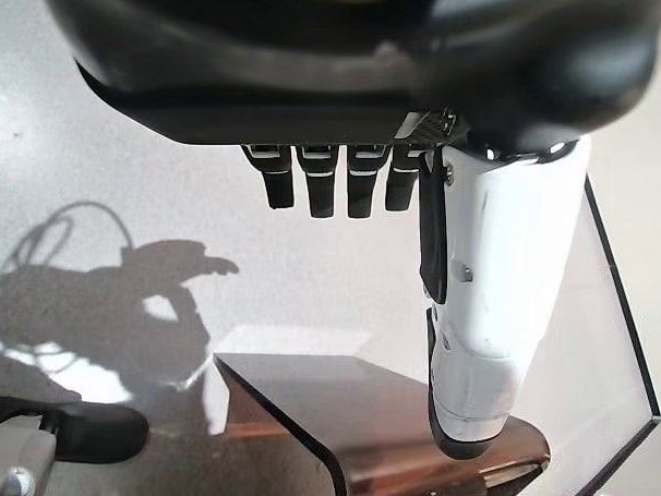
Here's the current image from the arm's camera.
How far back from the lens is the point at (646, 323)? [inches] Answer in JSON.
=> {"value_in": 52.5}
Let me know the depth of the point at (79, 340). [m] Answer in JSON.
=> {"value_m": 0.499}
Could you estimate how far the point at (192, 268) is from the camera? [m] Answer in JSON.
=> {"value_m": 0.579}
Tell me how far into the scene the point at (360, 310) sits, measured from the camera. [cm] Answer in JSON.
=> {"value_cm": 71.6}
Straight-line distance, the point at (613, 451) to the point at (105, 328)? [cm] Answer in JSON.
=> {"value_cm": 159.2}
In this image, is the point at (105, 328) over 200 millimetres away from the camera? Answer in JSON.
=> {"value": true}
